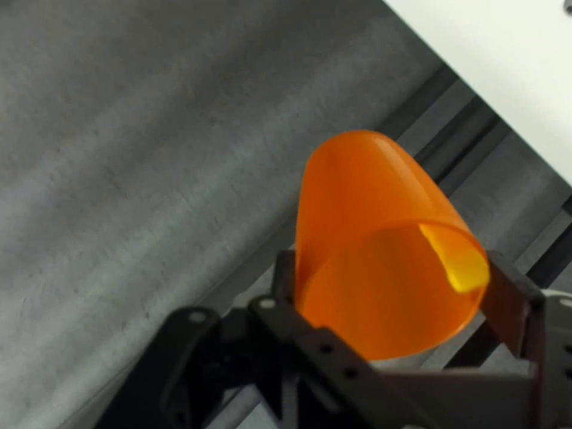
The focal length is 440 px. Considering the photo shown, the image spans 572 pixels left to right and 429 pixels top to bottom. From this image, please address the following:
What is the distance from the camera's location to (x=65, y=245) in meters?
0.80

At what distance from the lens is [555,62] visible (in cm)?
38.6

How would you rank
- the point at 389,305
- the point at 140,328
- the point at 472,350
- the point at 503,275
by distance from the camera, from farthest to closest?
1. the point at 140,328
2. the point at 472,350
3. the point at 389,305
4. the point at 503,275

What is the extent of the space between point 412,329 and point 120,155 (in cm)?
76.1

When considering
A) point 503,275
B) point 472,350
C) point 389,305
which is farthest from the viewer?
point 472,350

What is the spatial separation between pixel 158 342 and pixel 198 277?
0.73m

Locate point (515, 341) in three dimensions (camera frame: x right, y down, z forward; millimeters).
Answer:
(70, 39, 131)

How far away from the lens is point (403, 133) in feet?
2.79

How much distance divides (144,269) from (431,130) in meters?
0.61

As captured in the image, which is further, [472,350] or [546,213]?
[546,213]

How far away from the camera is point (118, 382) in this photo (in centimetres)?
78.0

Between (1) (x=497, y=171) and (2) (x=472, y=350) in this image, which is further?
(1) (x=497, y=171)

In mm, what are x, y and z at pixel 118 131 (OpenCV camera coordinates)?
(-311, -154, 830)

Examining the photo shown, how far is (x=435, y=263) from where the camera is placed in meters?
0.18

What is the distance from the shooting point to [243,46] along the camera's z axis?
0.87 m

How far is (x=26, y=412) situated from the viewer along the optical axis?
0.77 meters

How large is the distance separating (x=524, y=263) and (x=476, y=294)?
773mm

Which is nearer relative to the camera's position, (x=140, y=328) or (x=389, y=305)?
(x=389, y=305)

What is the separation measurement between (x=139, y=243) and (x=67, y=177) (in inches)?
6.97

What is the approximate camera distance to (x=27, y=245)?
793mm

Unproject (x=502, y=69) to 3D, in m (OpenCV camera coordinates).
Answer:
(0.220, -0.147, 0.436)

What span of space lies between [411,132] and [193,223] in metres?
0.46

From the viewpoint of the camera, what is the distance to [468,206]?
820 millimetres
